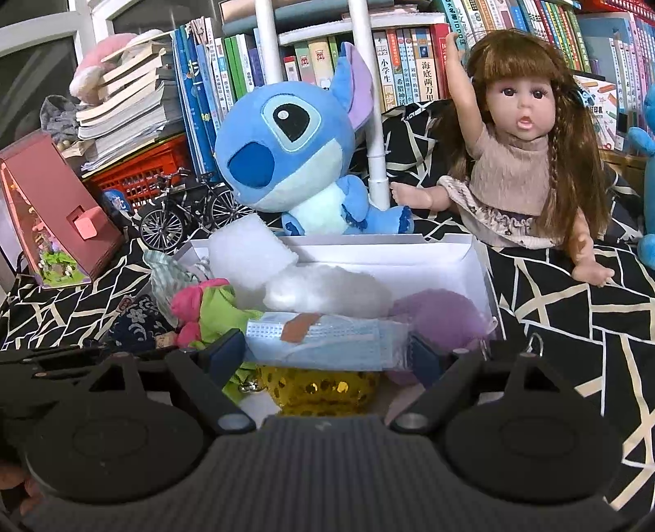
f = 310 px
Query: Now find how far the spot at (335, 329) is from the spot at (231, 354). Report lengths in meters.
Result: 0.052 metres
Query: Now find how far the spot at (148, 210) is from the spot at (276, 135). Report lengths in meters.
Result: 0.263 metres
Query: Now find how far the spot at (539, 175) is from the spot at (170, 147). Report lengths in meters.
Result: 0.436 metres
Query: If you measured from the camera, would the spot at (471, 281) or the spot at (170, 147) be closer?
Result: the spot at (471, 281)
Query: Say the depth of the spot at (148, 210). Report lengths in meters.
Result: 0.384 metres
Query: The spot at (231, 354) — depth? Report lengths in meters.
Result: 0.128 metres
